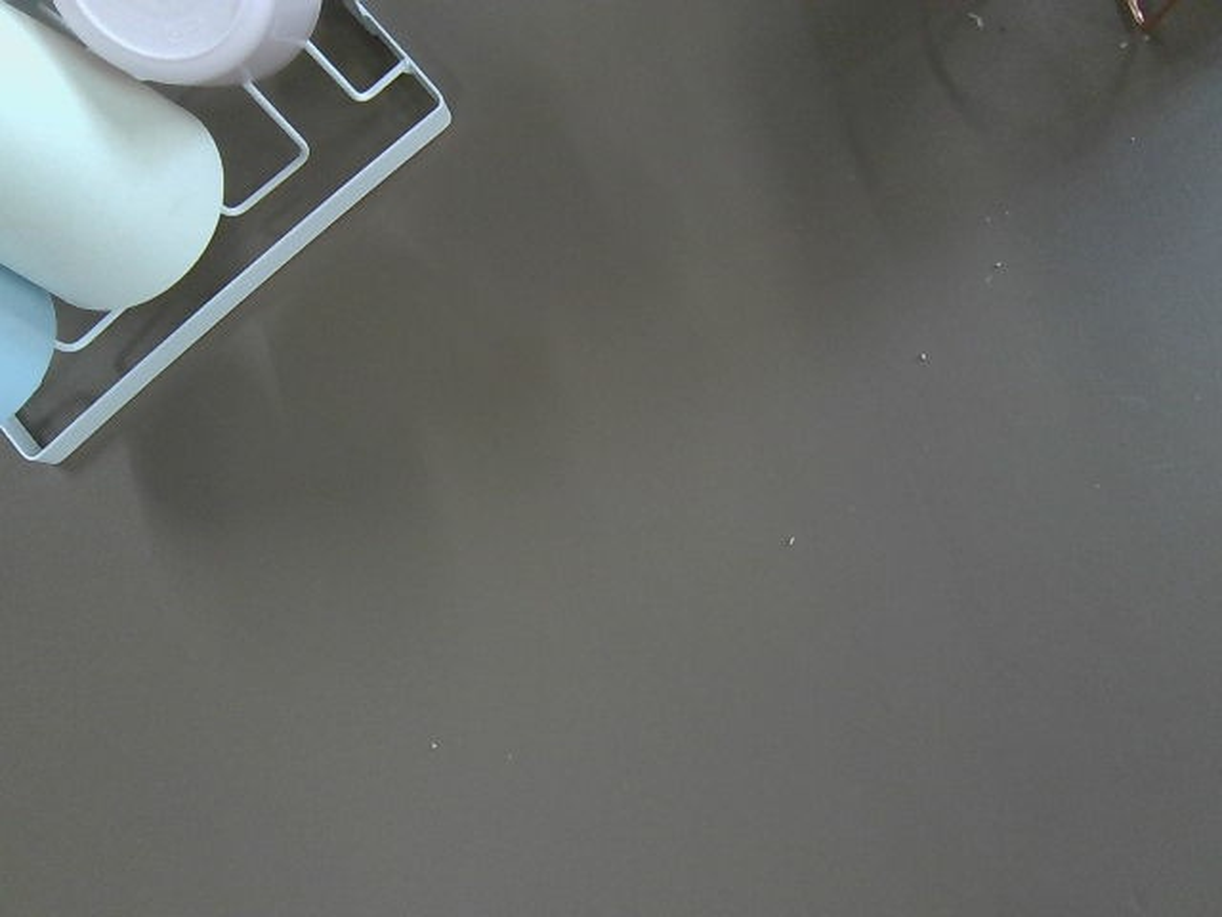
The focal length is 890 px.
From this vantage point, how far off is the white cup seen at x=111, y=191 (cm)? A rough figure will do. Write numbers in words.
Twenty-six centimetres
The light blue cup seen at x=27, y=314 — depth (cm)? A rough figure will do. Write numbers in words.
Twenty-nine centimetres
